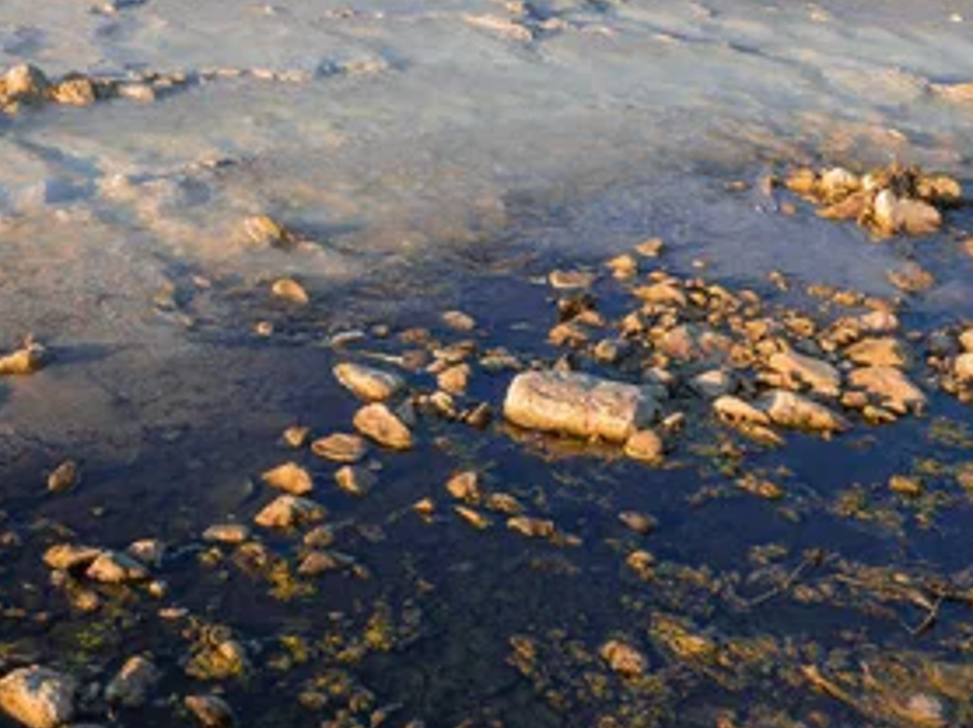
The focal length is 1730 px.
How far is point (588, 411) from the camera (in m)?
4.027
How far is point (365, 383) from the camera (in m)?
4.172
